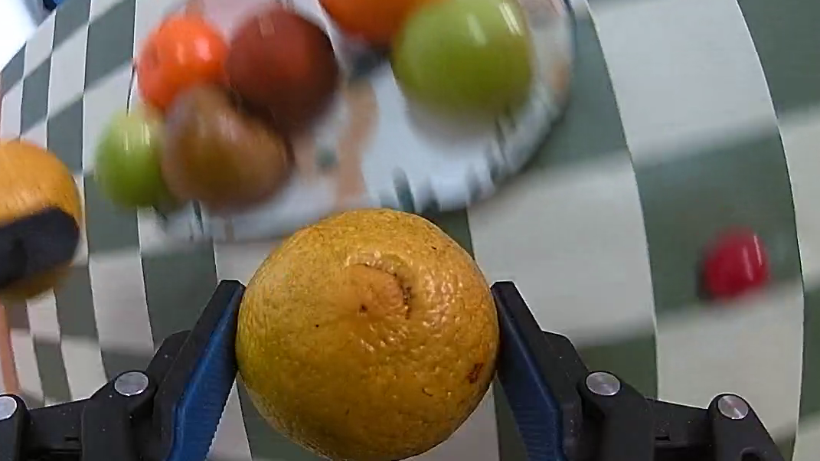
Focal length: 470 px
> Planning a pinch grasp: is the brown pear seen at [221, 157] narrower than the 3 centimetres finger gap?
No.
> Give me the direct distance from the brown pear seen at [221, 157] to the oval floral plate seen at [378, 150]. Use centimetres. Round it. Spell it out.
Eight centimetres.
